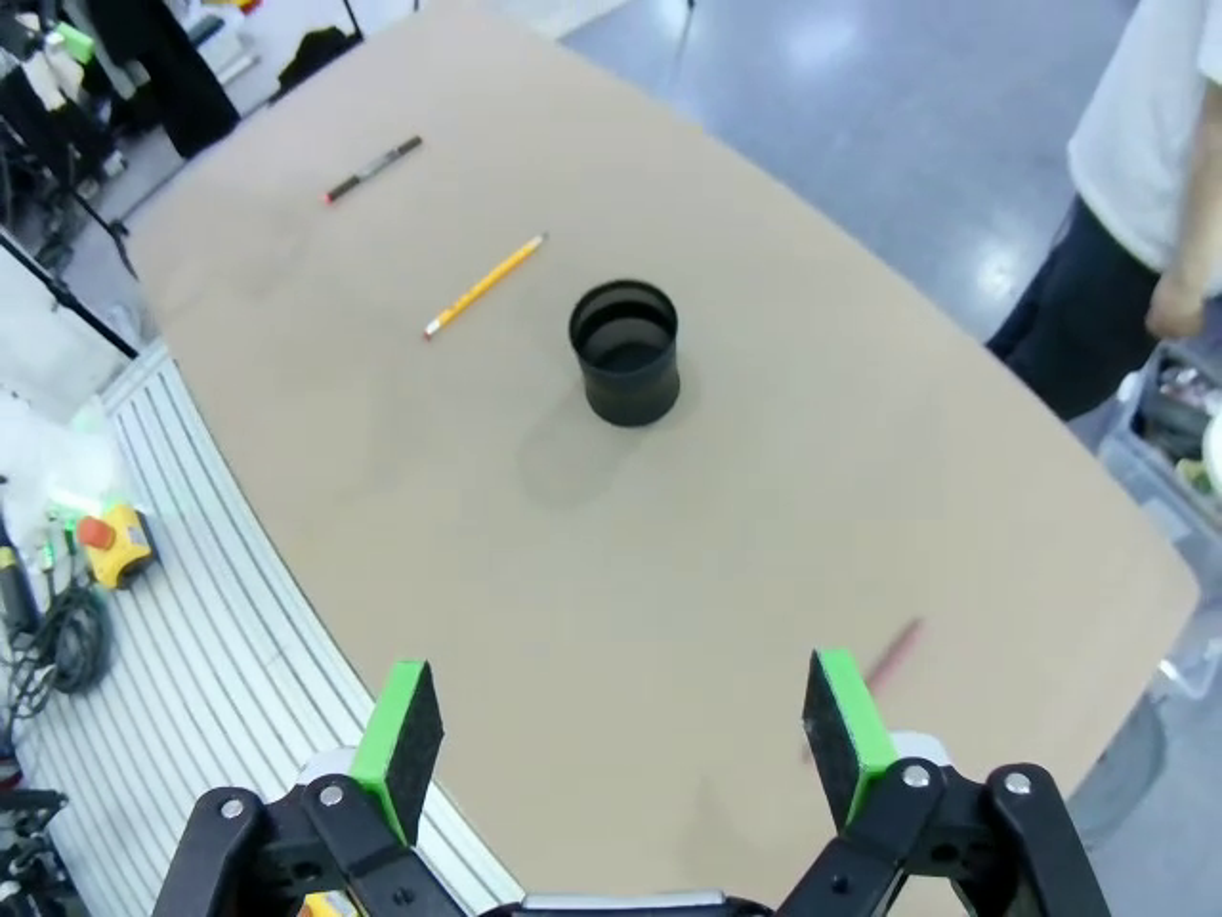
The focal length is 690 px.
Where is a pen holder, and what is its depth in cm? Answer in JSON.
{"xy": [625, 323], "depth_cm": 54.9}
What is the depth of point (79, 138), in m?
2.00
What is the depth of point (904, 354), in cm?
57.9
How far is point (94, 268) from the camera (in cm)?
207.6
